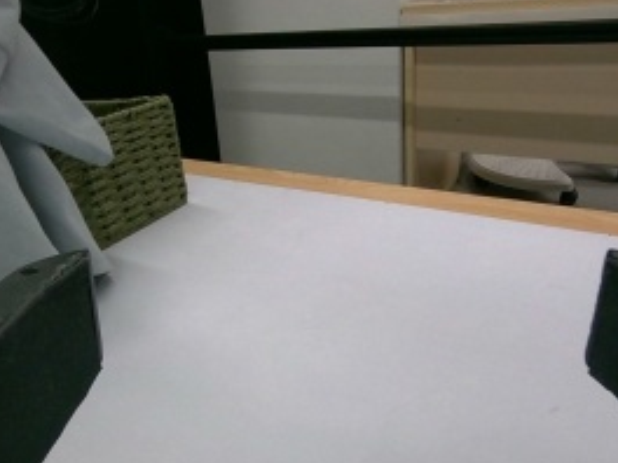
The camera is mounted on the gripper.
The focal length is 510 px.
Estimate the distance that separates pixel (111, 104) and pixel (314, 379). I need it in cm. 41.6 cm.
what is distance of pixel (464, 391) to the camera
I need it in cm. 28.4 cm.
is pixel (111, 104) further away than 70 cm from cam No.
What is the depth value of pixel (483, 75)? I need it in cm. 142.9 cm.
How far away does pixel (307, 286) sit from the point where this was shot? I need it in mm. 394 mm.
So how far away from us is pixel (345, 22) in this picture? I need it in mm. 1522 mm.
